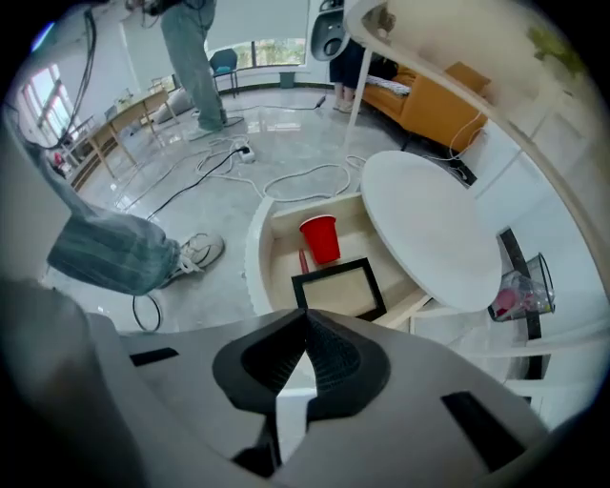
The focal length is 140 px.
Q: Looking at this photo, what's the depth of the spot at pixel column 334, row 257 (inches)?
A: It's 10.4 in away.
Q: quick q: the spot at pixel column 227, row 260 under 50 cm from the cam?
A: Yes
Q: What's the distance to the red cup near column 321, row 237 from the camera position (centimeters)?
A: Roughly 26.4 cm from the viewpoint.
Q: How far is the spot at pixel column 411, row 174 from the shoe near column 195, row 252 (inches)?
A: My estimate is 23.0 in.
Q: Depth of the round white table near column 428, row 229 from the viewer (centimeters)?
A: Its depth is about 22.4 cm.
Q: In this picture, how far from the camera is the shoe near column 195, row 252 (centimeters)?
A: Around 32.5 cm.
